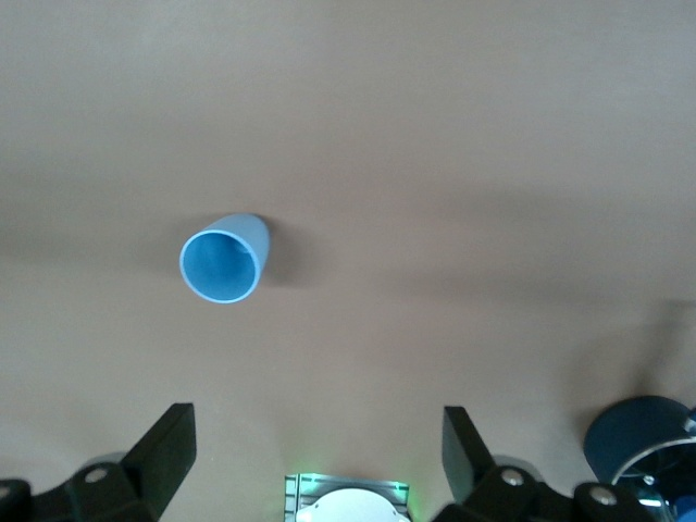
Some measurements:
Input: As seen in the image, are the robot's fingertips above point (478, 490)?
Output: yes
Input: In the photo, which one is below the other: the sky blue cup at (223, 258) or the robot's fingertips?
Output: the robot's fingertips
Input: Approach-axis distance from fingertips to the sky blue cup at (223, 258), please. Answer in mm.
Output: 322
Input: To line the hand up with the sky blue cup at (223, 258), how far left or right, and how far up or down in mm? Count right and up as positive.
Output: [-131, 28]
